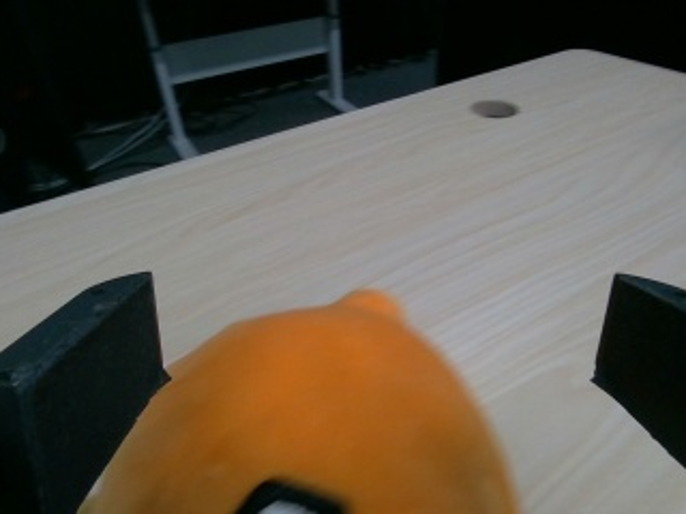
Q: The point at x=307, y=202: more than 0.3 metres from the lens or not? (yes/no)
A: Yes.
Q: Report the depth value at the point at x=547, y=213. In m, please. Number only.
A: 0.34
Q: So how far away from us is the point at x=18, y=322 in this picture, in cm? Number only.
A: 28
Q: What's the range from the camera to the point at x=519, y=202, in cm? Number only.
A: 36
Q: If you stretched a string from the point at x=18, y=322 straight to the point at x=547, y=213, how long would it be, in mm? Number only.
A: 364
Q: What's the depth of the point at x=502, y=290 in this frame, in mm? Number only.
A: 286
